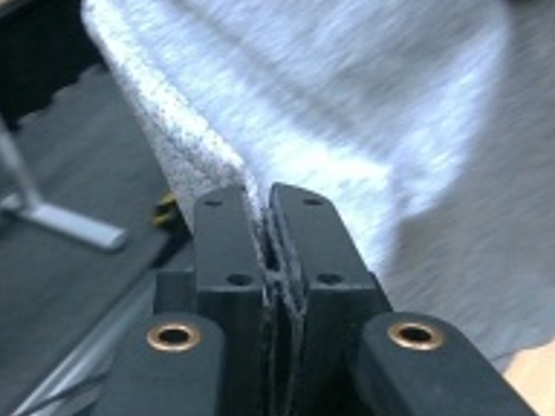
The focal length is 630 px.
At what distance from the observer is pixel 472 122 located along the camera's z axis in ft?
0.620

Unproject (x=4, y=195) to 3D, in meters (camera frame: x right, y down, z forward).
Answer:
(-0.900, -0.044, 1.992)

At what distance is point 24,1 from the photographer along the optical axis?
45.60 inches

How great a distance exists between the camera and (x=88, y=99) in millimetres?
2423

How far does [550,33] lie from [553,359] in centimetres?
34.6

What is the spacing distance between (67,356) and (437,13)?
54.91 inches

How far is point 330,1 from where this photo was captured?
0.181 meters

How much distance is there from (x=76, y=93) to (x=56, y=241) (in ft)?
3.034

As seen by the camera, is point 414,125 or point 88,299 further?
point 88,299

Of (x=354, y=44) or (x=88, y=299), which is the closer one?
(x=354, y=44)

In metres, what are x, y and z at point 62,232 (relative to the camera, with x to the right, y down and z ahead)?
(-0.630, 0.072, 1.780)

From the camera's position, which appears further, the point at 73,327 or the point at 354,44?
the point at 73,327

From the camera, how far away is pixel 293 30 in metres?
0.178

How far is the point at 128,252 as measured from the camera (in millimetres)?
1676

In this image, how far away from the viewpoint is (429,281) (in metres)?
0.188

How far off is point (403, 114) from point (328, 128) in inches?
0.95

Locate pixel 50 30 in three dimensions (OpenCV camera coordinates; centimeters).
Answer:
(-85.8, -67.0, 233.4)

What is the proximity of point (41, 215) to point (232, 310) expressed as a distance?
1.859 meters

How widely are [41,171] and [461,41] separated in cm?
206.7

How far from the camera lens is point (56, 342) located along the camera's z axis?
145.4cm

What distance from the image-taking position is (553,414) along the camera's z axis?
1.478ft
